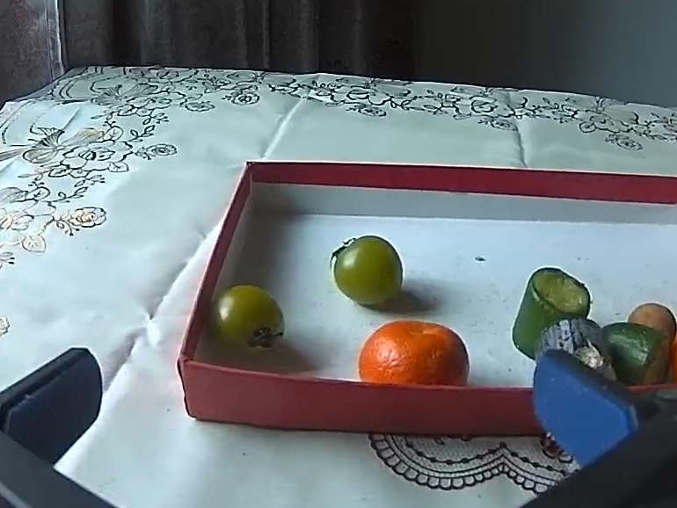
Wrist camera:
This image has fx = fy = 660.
| the green tomato at column 368, row 271 width, estimated | 35 mm |
| 3D distance between the cut green cylinder at column 554, row 295 and the green tomato at column 368, row 271 | 91 mm |
| estimated depth of the green tomato at column 368, row 271 | 318 mm |
